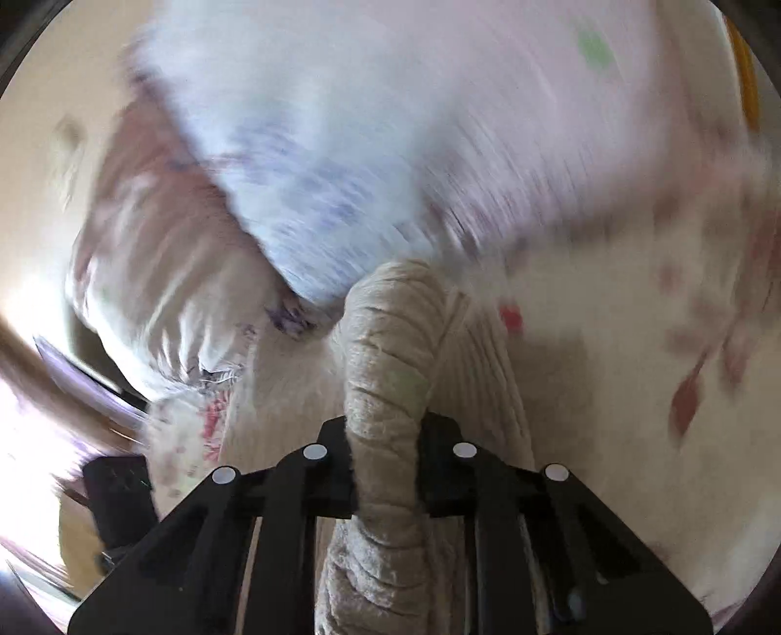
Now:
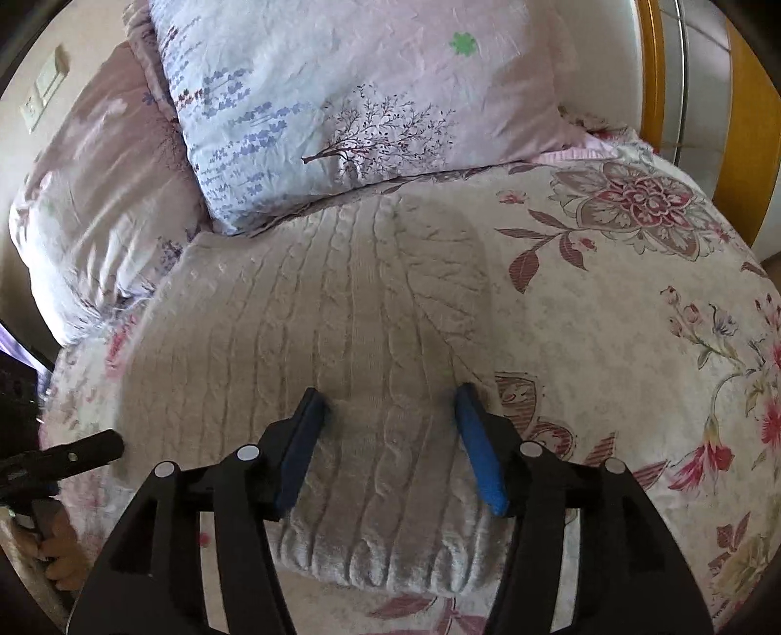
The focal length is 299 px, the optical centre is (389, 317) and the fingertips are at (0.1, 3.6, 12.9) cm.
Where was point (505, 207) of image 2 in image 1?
[658, 291]
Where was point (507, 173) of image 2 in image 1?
[653, 233]
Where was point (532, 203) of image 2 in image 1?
[689, 283]
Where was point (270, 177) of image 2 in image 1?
[361, 256]
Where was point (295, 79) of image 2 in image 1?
[366, 125]
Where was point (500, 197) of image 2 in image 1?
[652, 276]
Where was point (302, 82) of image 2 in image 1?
[379, 128]
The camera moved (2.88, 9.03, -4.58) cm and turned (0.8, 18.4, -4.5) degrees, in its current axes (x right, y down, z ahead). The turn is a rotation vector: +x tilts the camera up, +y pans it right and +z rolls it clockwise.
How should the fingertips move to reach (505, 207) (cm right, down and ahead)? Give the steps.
Match in image 1: (658, 291)
Lens distortion: too large to triangulate
Depth ≈ 22.1 cm
Right of the camera ≈ 9.5 cm
Down from the camera ≈ -9.1 cm
Offset = (right, down, depth) − fingertips = (9.5, -9.1, 22.1) − (0.1, 3.6, 12.9) = (9.4, -12.7, 9.2) cm
Would the fingertips close on that exact spot? no
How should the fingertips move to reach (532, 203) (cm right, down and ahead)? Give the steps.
Match in image 1: (689, 283)
Lens distortion: too large to triangulate
Depth ≈ 21.6 cm
Right of the camera ≈ 11.9 cm
Down from the camera ≈ -9.5 cm
Offset = (right, down, depth) − fingertips = (11.9, -9.5, 21.6) − (0.1, 3.6, 12.9) = (11.8, -13.1, 8.7) cm
Would the fingertips close on that exact spot? no
